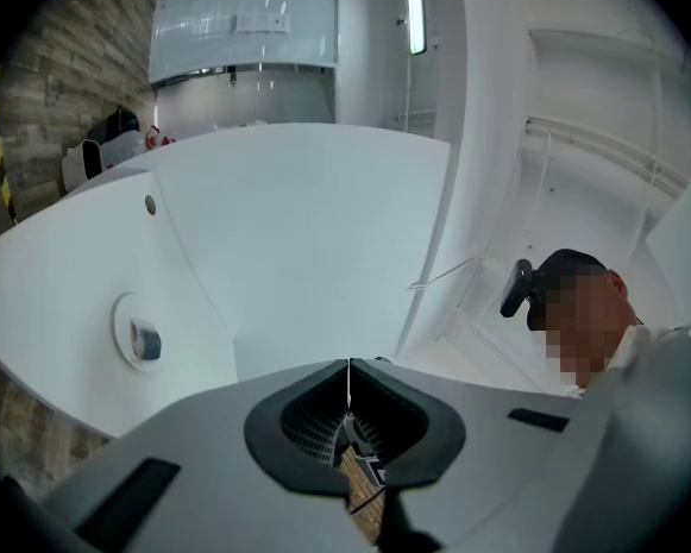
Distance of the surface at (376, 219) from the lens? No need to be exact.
about 0.91 m
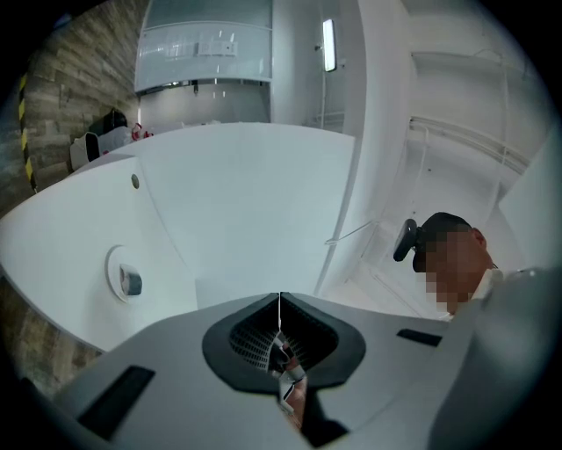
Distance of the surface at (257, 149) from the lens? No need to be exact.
about 0.64 m
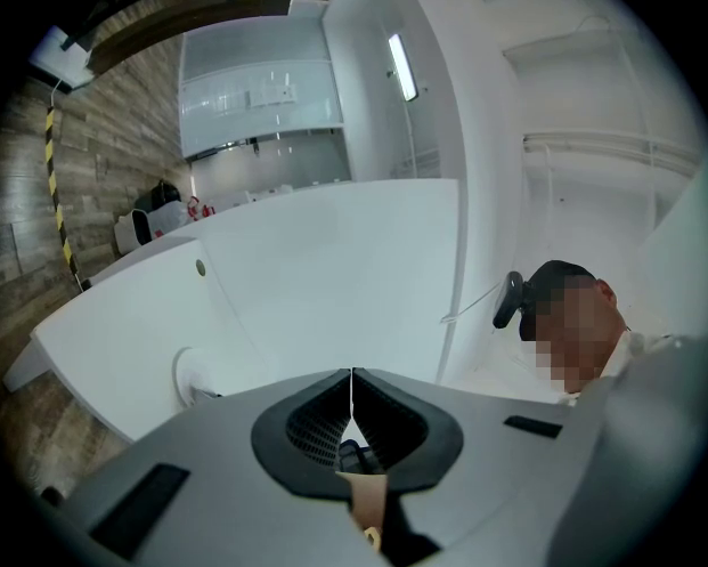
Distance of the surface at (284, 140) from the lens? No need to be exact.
about 2.31 m
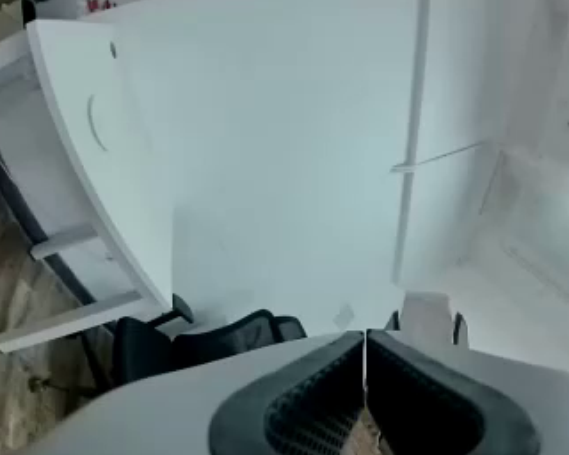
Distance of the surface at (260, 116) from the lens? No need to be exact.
about 1.24 m
